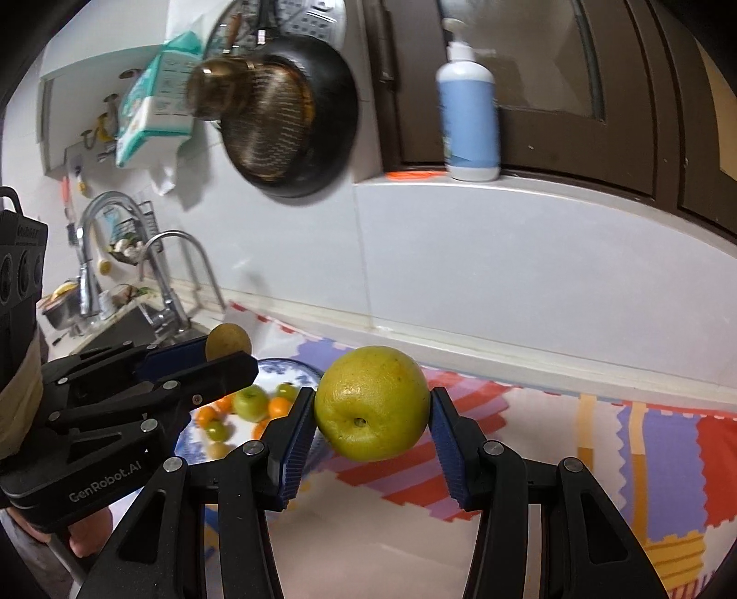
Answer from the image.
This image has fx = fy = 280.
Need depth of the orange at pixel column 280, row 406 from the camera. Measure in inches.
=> 12.7 inches
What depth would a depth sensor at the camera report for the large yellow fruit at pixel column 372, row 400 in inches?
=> 3.7 inches
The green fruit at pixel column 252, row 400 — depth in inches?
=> 12.4 inches
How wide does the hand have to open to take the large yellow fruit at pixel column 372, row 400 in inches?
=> 1.7 inches
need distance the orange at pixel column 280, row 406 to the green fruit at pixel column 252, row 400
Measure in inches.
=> 1.4 inches
